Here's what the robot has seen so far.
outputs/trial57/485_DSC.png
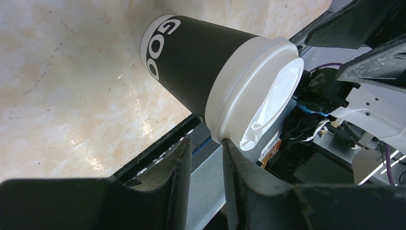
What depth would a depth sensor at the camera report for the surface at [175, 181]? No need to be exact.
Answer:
74 mm
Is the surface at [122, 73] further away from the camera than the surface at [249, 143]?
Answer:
Yes
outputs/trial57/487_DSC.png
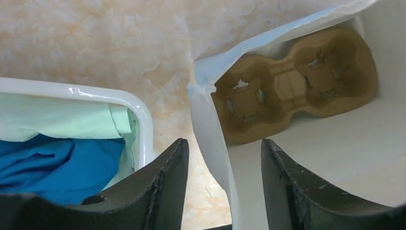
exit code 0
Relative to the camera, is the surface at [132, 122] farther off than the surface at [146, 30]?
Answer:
No
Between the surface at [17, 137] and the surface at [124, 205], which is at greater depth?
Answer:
The surface at [17, 137]
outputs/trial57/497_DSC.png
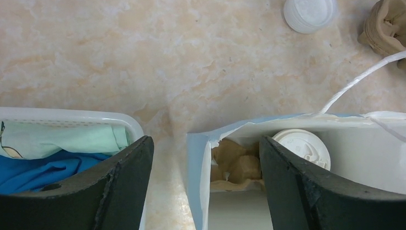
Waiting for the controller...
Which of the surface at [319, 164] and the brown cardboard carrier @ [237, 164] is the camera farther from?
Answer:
The brown cardboard carrier @ [237, 164]
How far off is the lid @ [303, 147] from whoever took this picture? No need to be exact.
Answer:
326 mm
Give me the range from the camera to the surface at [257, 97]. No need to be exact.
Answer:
463 mm
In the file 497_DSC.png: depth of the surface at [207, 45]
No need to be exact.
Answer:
456 mm
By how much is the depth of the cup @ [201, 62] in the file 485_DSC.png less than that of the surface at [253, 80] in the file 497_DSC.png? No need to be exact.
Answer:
332 mm
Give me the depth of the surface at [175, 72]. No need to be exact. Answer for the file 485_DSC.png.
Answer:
148 mm
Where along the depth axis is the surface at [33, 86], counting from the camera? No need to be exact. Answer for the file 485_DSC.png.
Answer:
139 mm
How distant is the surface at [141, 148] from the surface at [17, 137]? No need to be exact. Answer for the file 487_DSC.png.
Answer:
121 mm
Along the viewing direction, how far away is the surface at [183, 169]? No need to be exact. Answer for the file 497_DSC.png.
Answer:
430 mm
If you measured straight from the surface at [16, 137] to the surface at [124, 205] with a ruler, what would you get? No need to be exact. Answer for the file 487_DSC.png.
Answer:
282 mm
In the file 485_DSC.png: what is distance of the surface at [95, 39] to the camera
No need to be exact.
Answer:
153 mm
